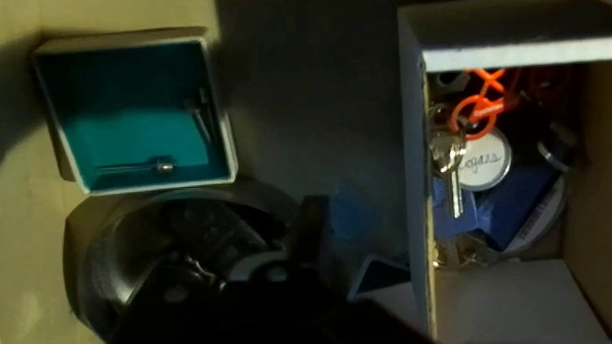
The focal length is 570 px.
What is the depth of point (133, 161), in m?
0.271
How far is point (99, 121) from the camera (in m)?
0.260
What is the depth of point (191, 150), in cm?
27.2
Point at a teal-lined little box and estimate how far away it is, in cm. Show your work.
Location: (139, 116)
Opposite edges: (51, 119), (221, 103)
Size in pixels = √((221 − 51)² + (119 − 103)²) = 171 px
Actual size ≈ 7.4 cm
Distance = focal length × actual size ÷ size in pixels = 570 × 7.4 ÷ 171 = 24.7 cm
